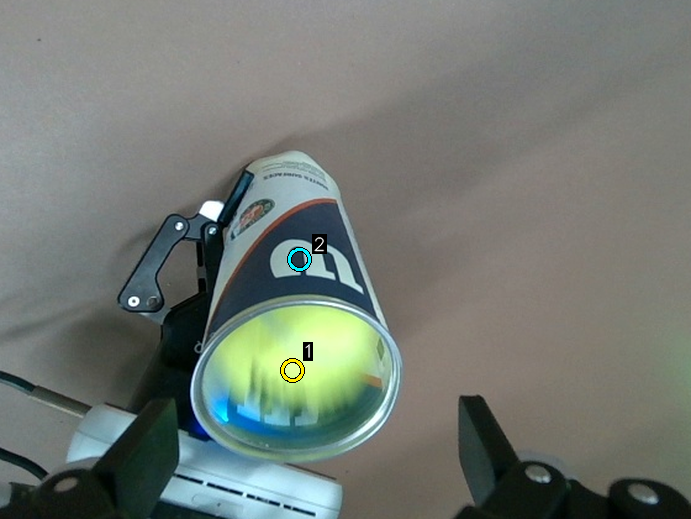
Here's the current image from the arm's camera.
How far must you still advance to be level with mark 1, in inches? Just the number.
0.6

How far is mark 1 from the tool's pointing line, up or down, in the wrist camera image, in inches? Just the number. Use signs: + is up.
0.2

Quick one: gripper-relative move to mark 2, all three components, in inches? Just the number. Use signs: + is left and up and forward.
[0.3, 1.8, 1.0]

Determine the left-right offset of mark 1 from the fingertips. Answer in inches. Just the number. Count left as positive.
0.4

